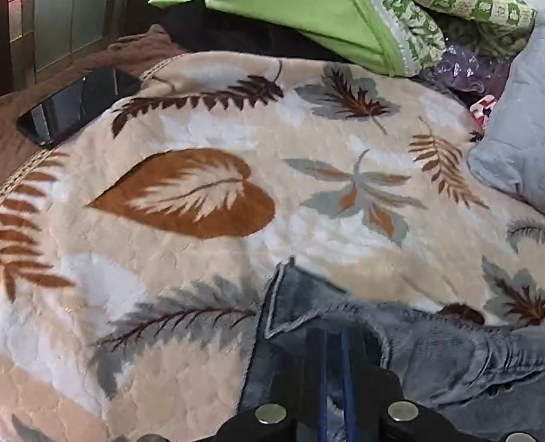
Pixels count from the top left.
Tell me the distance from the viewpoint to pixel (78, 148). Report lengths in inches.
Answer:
13.4 inches
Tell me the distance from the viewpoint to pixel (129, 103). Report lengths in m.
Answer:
0.378 meters
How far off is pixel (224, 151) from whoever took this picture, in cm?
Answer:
39.1 centimeters
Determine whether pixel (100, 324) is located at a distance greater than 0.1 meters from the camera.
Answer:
Yes
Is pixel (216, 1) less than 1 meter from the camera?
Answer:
Yes
